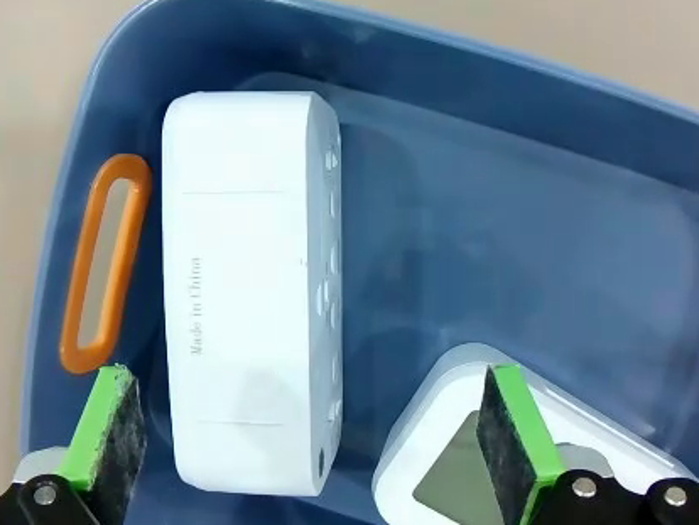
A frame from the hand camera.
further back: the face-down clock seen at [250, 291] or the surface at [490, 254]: surface at [490, 254]
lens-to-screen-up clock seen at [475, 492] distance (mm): 203
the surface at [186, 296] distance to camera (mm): 185
